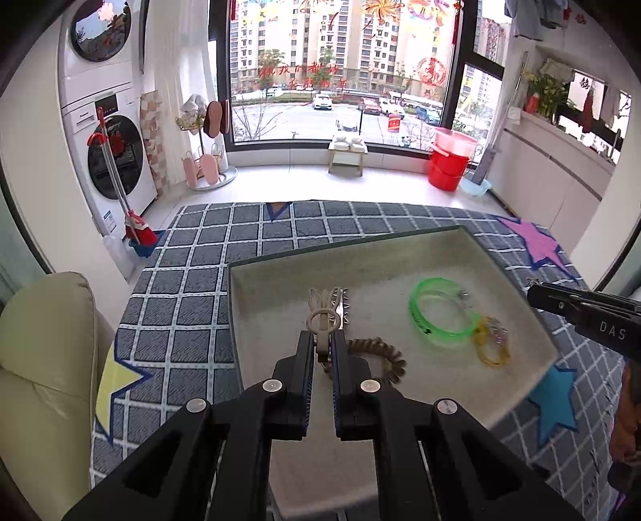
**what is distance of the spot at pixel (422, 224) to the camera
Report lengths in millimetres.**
338 mm

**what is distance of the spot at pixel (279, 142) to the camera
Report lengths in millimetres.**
1694 mm

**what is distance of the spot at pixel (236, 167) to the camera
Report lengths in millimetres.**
1759 mm

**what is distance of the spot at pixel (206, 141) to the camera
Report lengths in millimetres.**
1395 mm

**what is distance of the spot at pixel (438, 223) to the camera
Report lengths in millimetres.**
345 mm

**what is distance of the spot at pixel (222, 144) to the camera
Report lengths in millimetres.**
1535 mm

